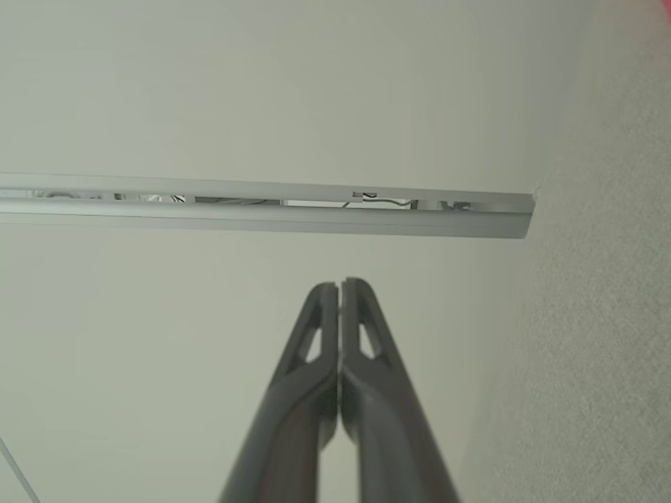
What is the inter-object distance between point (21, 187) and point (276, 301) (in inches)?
16.75

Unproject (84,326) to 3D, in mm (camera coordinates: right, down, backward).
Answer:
(-448, 133, -887)

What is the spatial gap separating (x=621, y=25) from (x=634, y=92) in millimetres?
52

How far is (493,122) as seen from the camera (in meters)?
0.659

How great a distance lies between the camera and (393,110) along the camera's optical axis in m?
0.655

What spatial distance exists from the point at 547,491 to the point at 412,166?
1.506 feet

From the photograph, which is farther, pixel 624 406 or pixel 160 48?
pixel 160 48

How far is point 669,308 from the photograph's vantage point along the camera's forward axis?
228 mm

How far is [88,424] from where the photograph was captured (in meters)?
1.037

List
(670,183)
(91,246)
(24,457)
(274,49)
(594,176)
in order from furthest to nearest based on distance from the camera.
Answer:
(24,457) → (91,246) → (274,49) → (594,176) → (670,183)

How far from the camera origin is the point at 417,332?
85.7 cm

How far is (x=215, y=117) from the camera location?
675mm

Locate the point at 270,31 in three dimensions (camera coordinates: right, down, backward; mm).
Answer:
(-80, -269, -609)

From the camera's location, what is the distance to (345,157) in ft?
2.287

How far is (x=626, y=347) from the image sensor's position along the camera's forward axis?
0.857 feet

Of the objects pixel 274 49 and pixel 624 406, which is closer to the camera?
pixel 624 406

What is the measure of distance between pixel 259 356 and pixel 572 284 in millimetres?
665

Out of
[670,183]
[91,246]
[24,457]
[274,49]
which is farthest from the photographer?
[24,457]

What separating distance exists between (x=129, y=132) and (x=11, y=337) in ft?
1.637

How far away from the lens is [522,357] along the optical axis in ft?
1.380

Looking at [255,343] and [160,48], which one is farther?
[255,343]

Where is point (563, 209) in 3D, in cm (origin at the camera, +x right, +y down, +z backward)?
(16.4, -3.1, -35.9)

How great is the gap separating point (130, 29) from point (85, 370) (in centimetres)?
64.3
